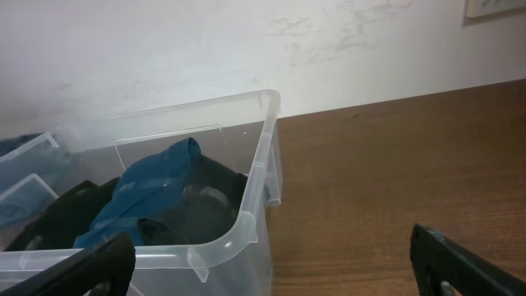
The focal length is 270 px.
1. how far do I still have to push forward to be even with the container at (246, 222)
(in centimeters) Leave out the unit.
5.8
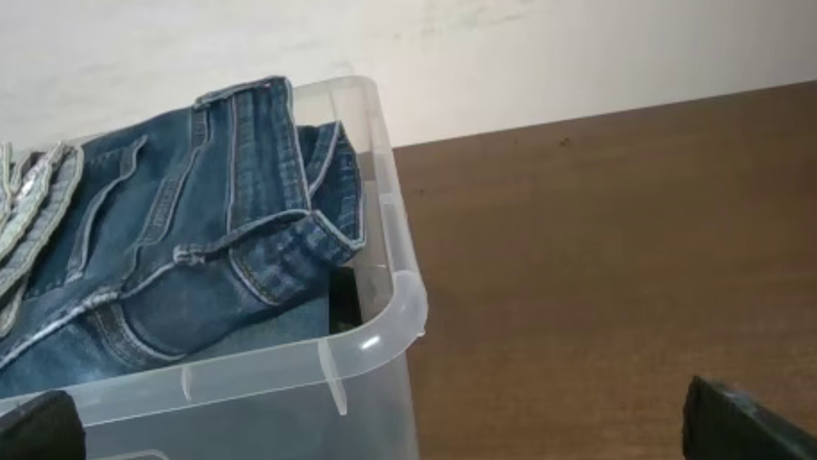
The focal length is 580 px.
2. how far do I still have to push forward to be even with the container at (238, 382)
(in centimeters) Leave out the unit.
7.0
